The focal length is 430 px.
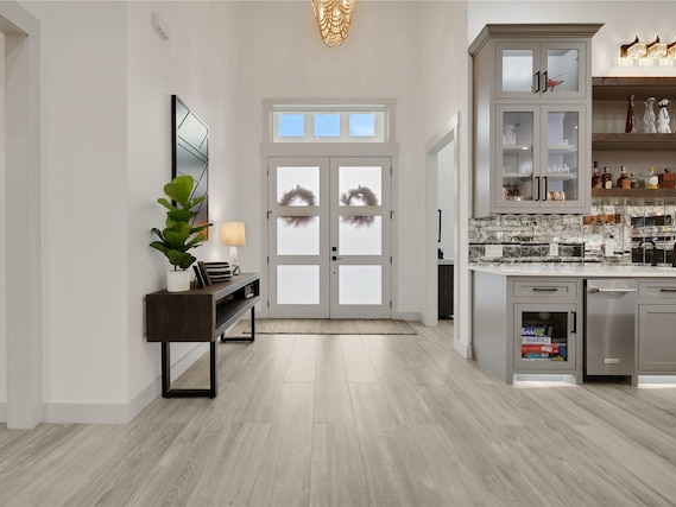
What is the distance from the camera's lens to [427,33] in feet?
19.4

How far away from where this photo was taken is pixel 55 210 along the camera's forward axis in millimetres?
2523

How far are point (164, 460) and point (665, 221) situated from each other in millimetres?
4792

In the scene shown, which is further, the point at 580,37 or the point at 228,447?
the point at 580,37

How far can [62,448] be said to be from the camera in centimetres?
221

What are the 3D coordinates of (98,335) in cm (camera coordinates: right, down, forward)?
(-145, 49, 256)

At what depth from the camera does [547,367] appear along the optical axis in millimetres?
3518

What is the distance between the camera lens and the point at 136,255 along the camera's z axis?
8.85ft

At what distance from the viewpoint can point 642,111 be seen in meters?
4.28

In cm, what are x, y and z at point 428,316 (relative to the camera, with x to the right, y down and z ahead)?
(123, 86, 597)

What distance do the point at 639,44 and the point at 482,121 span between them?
1713 millimetres

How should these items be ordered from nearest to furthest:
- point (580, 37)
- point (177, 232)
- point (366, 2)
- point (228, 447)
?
point (228, 447) < point (177, 232) < point (580, 37) < point (366, 2)

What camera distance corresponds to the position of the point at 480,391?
3274 mm

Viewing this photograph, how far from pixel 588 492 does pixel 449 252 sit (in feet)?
18.4

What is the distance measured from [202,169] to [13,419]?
252 centimetres

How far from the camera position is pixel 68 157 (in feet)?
8.30

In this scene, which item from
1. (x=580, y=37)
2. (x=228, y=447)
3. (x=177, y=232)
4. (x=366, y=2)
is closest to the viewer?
(x=228, y=447)

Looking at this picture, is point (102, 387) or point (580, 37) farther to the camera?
point (580, 37)

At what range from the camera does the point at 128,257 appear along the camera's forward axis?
8.49ft

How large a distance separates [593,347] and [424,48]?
4.45 metres

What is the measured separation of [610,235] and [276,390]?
11.5ft

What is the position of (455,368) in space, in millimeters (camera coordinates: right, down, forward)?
(1036, 1020, 3879)
